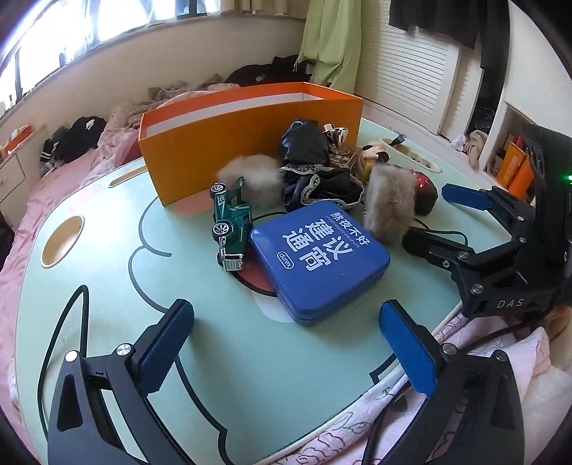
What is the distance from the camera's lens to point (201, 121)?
0.471 feet

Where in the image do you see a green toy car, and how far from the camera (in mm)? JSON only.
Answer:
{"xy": [231, 218], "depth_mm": 127}

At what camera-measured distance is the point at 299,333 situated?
0.107 metres

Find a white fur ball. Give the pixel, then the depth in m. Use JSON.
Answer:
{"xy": [250, 177], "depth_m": 0.157}

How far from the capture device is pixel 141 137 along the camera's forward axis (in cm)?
14.7

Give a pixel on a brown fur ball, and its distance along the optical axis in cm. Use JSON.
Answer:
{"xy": [390, 204], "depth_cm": 12.4}

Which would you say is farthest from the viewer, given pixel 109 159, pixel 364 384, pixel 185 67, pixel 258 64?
pixel 258 64

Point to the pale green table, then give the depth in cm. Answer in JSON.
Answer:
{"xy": [250, 358], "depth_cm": 9.8}

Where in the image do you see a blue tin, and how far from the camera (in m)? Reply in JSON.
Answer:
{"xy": [318, 258], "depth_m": 0.113}

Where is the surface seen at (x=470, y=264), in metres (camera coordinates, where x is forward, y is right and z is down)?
(0.092, 0.105, 0.014)

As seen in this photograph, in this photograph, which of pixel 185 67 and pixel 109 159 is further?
pixel 185 67

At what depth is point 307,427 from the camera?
0.073 m

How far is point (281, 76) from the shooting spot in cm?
106.0

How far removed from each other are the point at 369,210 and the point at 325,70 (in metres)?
1.127

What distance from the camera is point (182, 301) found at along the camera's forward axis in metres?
0.102

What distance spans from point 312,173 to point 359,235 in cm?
6.0

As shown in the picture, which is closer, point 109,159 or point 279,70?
point 109,159

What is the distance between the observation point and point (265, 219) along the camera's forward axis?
0.165 m

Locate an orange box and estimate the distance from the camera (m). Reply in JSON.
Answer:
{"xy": [250, 132], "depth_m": 0.174}

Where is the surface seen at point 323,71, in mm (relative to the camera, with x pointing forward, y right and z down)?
(883, 195, -867)

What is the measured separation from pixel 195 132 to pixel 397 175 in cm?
15.0

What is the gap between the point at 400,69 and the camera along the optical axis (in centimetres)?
67.6

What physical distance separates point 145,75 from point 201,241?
1.370 m
